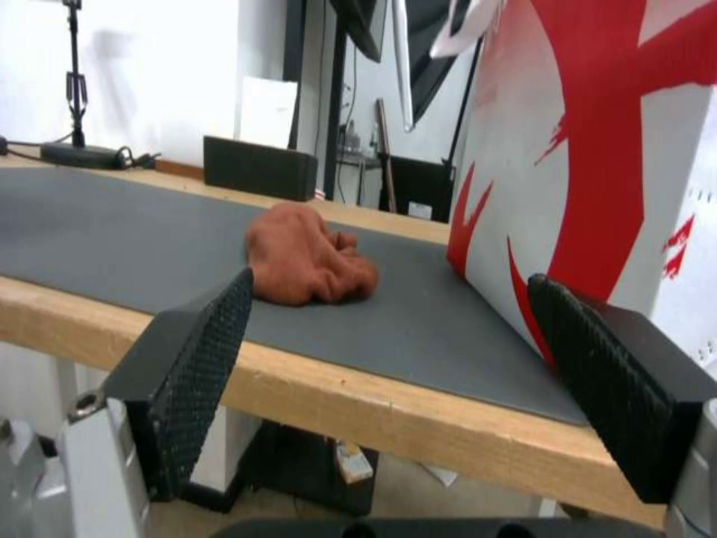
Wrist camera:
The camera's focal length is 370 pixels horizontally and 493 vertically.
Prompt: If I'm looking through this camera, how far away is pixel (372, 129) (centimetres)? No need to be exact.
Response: 274 cm.

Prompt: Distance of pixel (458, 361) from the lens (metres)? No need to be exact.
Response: 0.25 m.

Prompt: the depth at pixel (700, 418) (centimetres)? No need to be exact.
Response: 7 cm.

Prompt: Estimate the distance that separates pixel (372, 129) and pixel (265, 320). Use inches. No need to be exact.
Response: 103 in.

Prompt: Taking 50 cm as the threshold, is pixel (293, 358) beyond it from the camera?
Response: No.

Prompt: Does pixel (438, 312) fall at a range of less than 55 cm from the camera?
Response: Yes.

